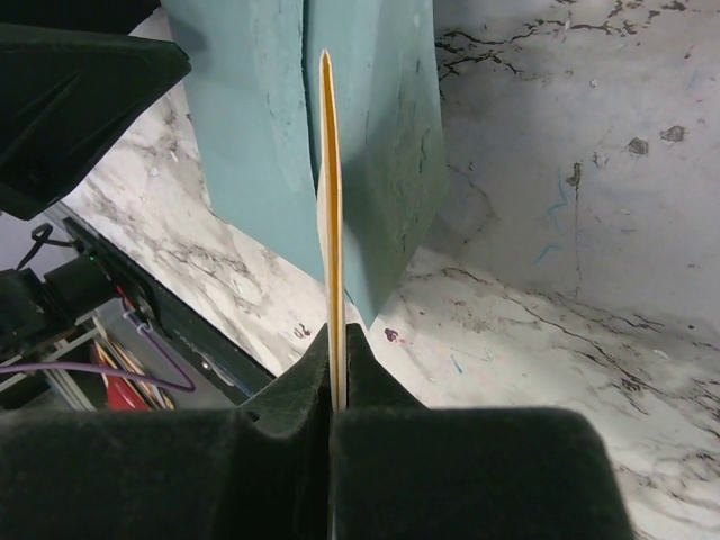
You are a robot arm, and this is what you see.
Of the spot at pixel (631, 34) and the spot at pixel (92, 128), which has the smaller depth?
the spot at pixel (631, 34)
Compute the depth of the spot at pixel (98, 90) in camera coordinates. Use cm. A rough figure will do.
16 centimeters
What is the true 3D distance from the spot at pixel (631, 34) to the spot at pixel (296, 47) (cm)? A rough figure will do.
10 centimeters
